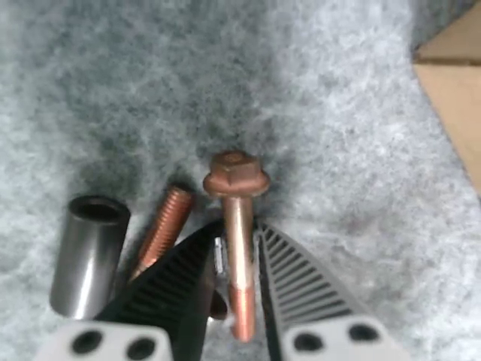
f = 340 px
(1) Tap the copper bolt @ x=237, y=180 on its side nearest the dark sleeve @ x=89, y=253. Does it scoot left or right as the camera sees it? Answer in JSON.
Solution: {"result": "right"}
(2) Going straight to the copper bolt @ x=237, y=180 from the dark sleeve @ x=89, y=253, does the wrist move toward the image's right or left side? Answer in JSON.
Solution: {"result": "right"}
